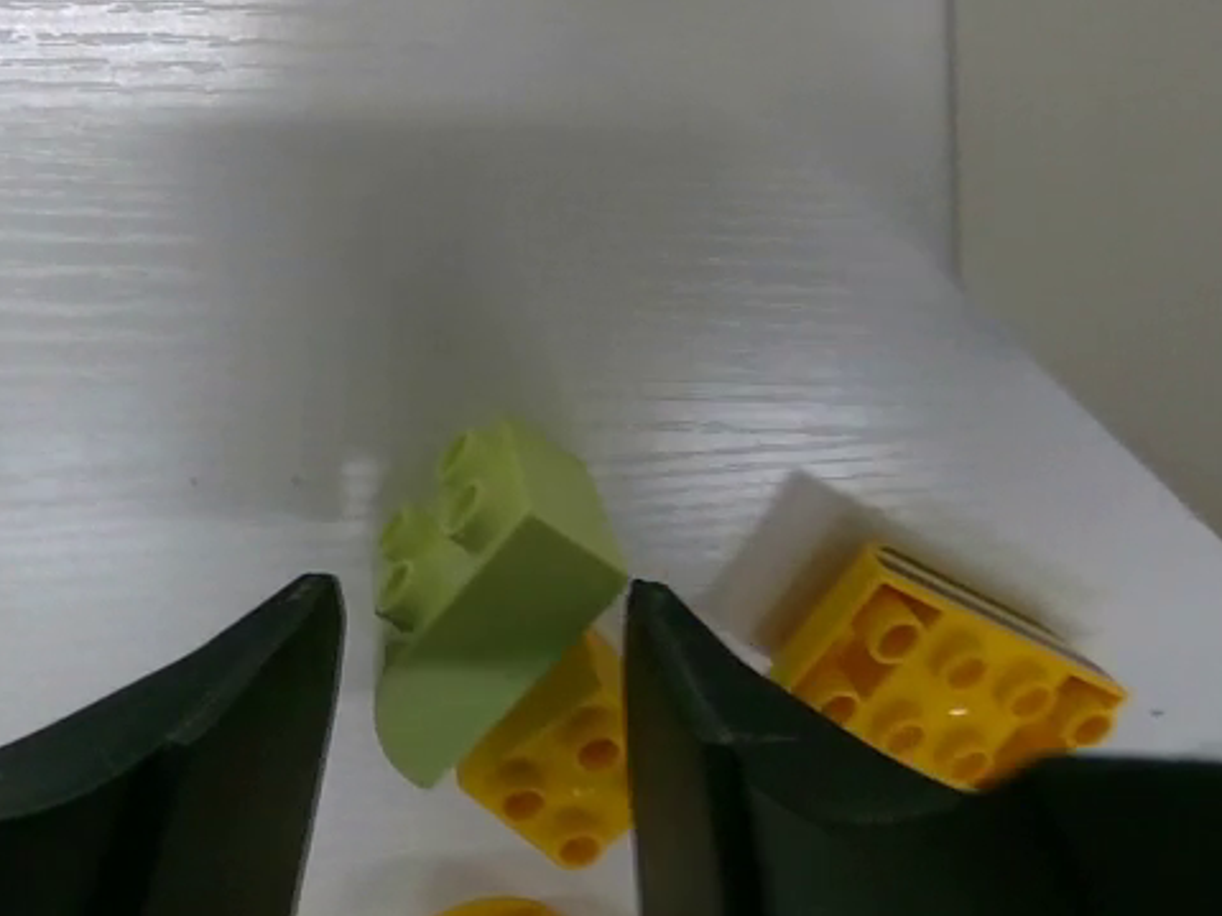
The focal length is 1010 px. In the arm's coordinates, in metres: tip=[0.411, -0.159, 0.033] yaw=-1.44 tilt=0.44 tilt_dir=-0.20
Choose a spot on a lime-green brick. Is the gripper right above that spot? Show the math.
Lime-green brick: pixel (493, 554)
Going straight down, the gripper lands at: (464, 603)
Offset right in the image ~ 0.002 m
Offset up in the image ~ 0.015 m
Image right, in the arm's axes = (cos(yaw), sin(yaw)) = (cos(-1.44), sin(-1.44)) = (0.130, -0.991)
Image up, in the arm's axes = (-sin(yaw), cos(yaw)) = (0.991, 0.130)
Move = offset right * image right + offset up * image up = 0.002 * (0.130, -0.991) + 0.015 * (0.991, 0.130) = (0.015, 0.000) m
Goal = tip + move = (0.411, -0.159) + (0.015, 0.000) = (0.426, -0.159) m
Length of the move = sqrt(0.015**2 + 0.000**2) = 0.015 m
Lined up (within 0.02 m)? 0.015 < 0.02, so yes
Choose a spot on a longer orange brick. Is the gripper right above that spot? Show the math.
Longer orange brick: pixel (945, 662)
Going straight down, the gripper lands at: (464, 603)
Offset right in the image ~ 0.081 m
Offset up in the image ~ -0.019 m
Image right, in the arm's axes = (cos(yaw), sin(yaw)) = (cos(-1.44), sin(-1.44)) = (0.130, -0.991)
Image up, in the arm's axes = (-sin(yaw), cos(yaw)) = (0.991, 0.130)
Move = offset right * image right + offset up * image up = 0.081 * (0.130, -0.991) + (-0.019) * (0.991, 0.130) = (-0.008, -0.083) m
Goal = tip + move = (0.411, -0.159) + (-0.008, -0.083) = (0.403, -0.242) m
Length of the move = sqrt((-0.008)**2 + (-0.083)**2) = 0.083 m
Lined up (within 0.02 m)? 0.083 >= 0.02, so no
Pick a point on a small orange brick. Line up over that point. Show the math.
Small orange brick: pixel (562, 751)
Going straight down, the gripper lands at: (464, 603)
Offset right in the image ~ 0.016 m
Offset up in the image ~ -0.032 m
Image right, in the arm's axes = (cos(yaw), sin(yaw)) = (cos(-1.44), sin(-1.44)) = (0.130, -0.991)
Image up, in the arm's axes = (-sin(yaw), cos(yaw)) = (0.991, 0.130)
Move = offset right * image right + offset up * image up = 0.016 * (0.130, -0.991) + (-0.032) * (0.991, 0.130) = (-0.030, -0.020) m
Goal = tip + move = (0.411, -0.159) + (-0.030, -0.020) = (0.381, -0.179) m
Length of the move = sqrt((-0.030)**2 + (-0.020)**2) = 0.036 m
Lined up before the move (within 0.02 m)? 0.036 >= 0.02, so no
